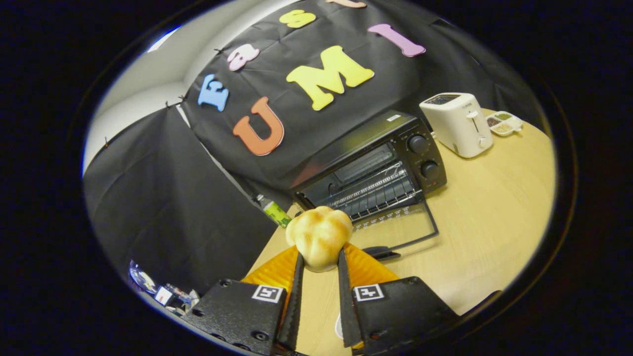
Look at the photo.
<question>How much farther from the camera is pixel (x=341, y=70) than pixel (x=451, y=222), in meters?</question>
<answer>It's 0.350m deeper.</answer>
<question>Give me the range from the camera to the small green-labelled bottle at (x=273, y=210). (Unit: meters)</question>
<answer>I'd say 0.588m.</answer>
<question>Quick one: depth of pixel (x=375, y=190), in meters?</question>
<answer>I'd estimate 0.409m.</answer>
<question>How far is pixel (x=186, y=175) from where the picture was taken, in meters?</question>
<answer>Maybe 0.683m.</answer>
<question>Determine whether pixel (x=345, y=252) is located at a distance greater than 0.046m from the camera. Yes or no?</question>
<answer>yes</answer>
<question>Tell me the distance between the camera and pixel (x=428, y=168). (Unit: meters)</question>
<answer>I'd say 0.251m.</answer>
